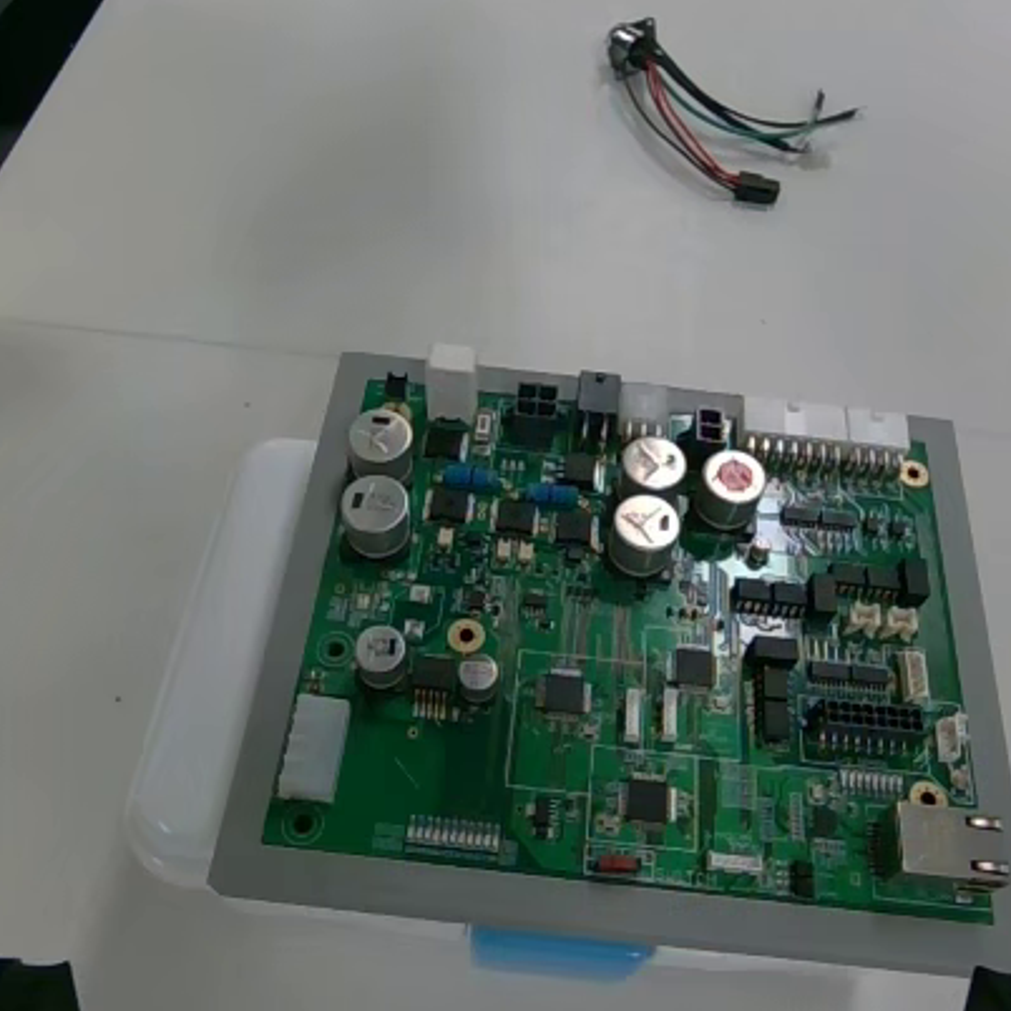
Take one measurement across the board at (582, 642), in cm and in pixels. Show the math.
Physical size ~ 17.1 cm
Endpoints: (314, 608), (958, 691)
Size in pixels = sqrt((958 - 314)**2 + (691 - 608)**2) = 649 px
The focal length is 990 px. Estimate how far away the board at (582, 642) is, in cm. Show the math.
Depth = focal length * physical size / size in pixels = 990 * 17.1 / 649 = 26.1 cm
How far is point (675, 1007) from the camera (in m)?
0.35
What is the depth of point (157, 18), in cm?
64.7
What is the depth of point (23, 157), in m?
0.56
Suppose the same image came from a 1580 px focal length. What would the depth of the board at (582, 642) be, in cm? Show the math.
Depth = focal length * physical size / size in pixels = 1580 * 17.1 / 649 = 41.6 cm
